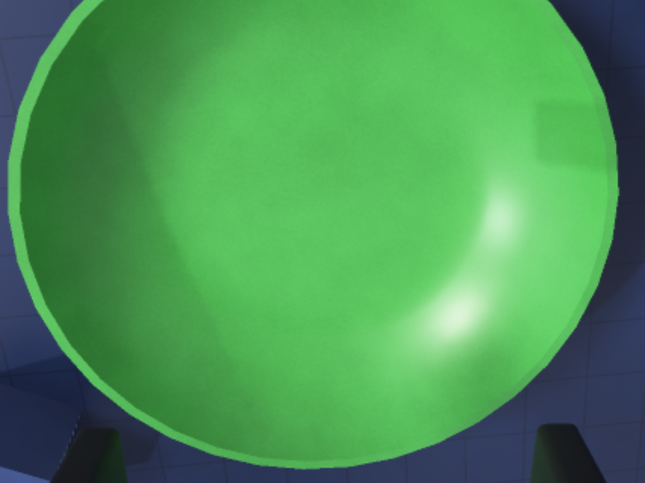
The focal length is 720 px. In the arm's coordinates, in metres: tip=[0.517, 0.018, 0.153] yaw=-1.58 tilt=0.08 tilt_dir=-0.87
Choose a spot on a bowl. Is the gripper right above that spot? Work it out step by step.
Bowl: pixel (313, 184)
Where the gripper would land: (313, 220)
Offset right in the picture ≈ 0.001 m
Offset up in the picture ≈ 0.013 m
Picture right, in the arm's axes = (cos(yaw), sin(yaw)) = (cos(-1.58), sin(-1.58)) = (-0.009, -1.000)
Picture up, in the arm's axes = (-sin(yaw), cos(yaw)) = (1.000, -0.009)
Move = offset right · picture right + offset up · picture up = 0.001 · (-0.009, -1.000) + 0.013 · (1.000, -0.009) = (0.013, -0.001) m
New position = tip + move = (0.517, 0.018) + (0.013, -0.001) = (0.530, 0.017) m
Distance to move = √(0.013² + (-0.001)²) = 0.013 m
Lined up (within 0.02 m)? 0.013 < 0.02, so yes
